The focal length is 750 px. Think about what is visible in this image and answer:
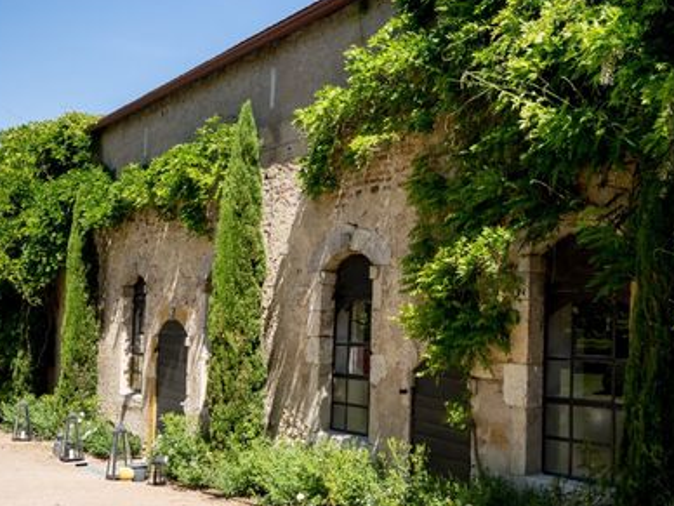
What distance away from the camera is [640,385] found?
4.95 m

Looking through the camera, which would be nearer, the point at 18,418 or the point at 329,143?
the point at 329,143

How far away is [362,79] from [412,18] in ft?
2.66

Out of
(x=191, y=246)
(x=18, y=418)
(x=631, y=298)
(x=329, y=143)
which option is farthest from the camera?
(x=18, y=418)

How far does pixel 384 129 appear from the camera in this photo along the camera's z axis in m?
7.91

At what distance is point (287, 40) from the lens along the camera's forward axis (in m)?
10.1

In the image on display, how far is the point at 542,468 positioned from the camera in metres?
6.31

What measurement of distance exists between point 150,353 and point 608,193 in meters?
8.61

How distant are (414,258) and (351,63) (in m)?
2.58

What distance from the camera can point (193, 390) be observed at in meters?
11.0

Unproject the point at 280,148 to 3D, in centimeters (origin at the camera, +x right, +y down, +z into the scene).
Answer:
(-71, -133, 988)

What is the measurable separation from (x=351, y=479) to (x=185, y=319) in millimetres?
4841

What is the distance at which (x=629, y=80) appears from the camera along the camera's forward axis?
4.90 metres

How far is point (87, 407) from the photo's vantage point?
13760 mm

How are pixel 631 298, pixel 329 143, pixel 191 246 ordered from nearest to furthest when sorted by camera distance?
pixel 631 298 < pixel 329 143 < pixel 191 246

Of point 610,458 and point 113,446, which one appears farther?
point 113,446

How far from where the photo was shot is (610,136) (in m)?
5.37

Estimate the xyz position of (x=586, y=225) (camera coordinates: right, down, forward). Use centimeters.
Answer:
(187, -21, 552)

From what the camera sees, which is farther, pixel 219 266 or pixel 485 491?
pixel 219 266

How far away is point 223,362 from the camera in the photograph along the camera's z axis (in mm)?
9393

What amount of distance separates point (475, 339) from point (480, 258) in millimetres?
711

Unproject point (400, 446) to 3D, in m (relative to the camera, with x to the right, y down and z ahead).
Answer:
(0.61, 1.86, 7.20)

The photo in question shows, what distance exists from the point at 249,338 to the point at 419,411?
9.20 feet
